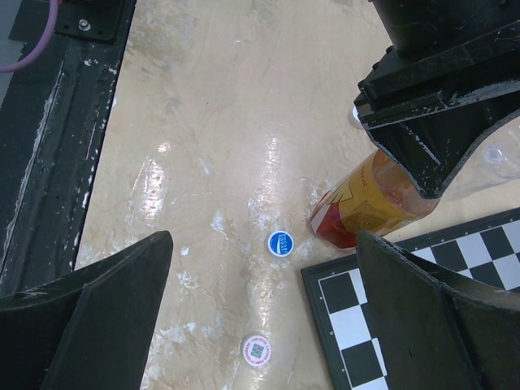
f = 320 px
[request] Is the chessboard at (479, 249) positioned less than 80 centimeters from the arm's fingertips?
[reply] Yes.
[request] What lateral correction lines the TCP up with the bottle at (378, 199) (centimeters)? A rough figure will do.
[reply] 9 centimeters right.
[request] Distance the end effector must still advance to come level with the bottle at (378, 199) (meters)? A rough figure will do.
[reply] About 0.07 meters.
